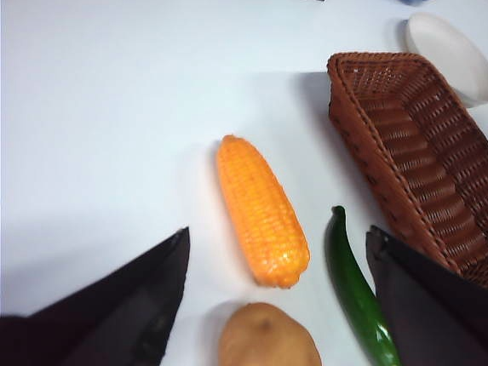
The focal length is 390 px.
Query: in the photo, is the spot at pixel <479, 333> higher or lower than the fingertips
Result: lower
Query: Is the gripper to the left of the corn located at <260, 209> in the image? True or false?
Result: false
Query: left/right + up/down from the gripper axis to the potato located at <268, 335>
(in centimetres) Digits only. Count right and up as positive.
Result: (-0.6, -10.4)
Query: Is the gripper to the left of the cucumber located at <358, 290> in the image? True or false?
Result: true
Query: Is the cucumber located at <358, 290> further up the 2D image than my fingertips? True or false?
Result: false
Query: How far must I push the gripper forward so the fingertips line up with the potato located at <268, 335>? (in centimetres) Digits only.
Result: 6.3
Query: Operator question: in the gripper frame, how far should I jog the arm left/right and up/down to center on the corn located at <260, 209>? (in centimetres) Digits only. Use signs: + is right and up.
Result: (-1.4, -5.8)
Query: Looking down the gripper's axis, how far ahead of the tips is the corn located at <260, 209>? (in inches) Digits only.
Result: 5.3
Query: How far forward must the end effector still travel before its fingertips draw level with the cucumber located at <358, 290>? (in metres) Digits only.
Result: 0.141
